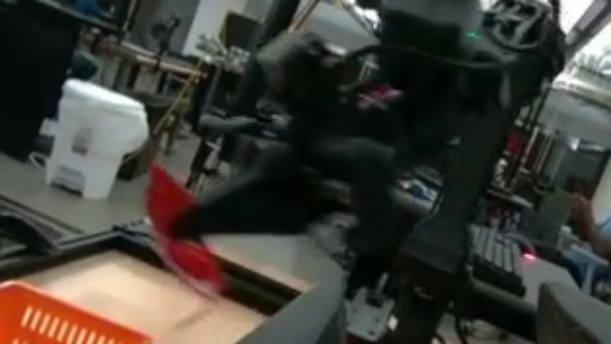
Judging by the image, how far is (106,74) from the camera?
5.106 metres

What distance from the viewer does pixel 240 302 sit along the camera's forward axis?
75.4cm

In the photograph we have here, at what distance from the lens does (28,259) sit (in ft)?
2.081

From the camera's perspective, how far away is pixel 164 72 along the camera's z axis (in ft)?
16.628

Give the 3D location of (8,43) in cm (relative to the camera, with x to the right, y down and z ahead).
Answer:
(-184.1, -80.1, 425.2)

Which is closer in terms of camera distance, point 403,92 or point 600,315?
point 600,315

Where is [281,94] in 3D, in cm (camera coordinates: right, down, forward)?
(-1.3, -4.6, 38.0)

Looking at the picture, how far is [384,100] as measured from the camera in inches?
15.97

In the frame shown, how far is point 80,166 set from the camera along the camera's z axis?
3.947 m

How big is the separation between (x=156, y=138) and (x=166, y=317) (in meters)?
4.448

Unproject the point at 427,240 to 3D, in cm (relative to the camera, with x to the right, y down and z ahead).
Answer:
(13.6, 7.6, 68.7)

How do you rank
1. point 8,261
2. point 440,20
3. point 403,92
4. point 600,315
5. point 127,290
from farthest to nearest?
point 127,290, point 8,261, point 403,92, point 440,20, point 600,315

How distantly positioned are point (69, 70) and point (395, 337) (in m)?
3.807

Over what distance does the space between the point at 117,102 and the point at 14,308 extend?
3528 millimetres

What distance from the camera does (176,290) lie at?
722 mm

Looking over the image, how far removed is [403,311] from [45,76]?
3.900 meters

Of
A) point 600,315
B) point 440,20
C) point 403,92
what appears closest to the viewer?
point 600,315

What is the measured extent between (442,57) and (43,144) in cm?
419.1

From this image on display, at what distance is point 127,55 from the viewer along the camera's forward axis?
501.4cm

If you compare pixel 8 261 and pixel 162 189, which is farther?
pixel 8 261

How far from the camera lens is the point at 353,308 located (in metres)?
0.789

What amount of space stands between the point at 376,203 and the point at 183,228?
0.372ft

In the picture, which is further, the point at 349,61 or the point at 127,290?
the point at 127,290
